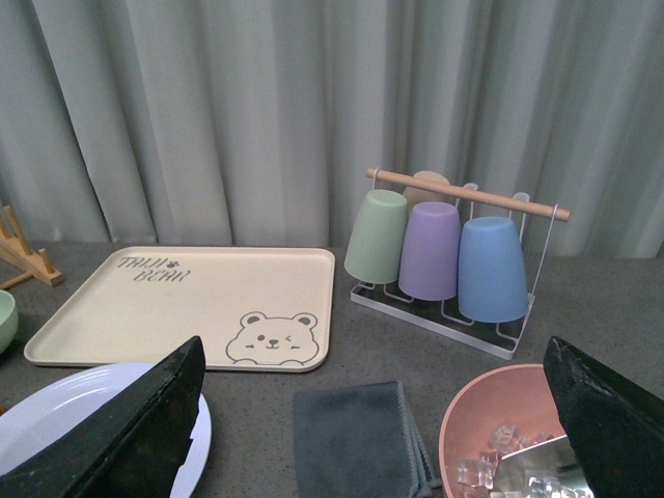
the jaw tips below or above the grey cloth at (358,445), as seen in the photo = above
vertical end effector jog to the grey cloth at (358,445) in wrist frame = 0.284 m down
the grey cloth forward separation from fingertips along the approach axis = 0.172 m
